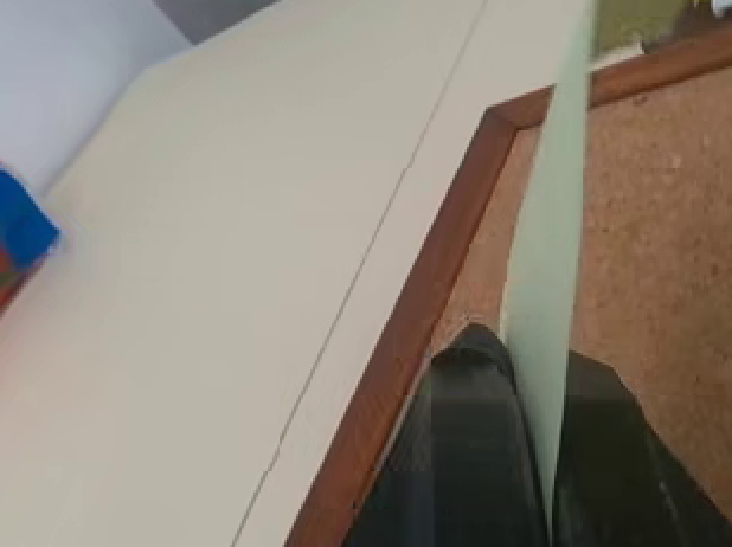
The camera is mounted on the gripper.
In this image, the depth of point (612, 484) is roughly 2.6 inches.
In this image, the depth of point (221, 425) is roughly 12.6 inches.
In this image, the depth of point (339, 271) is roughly 13.6 inches.
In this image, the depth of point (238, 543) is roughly 10.6 inches.
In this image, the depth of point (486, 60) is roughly 15.6 inches.
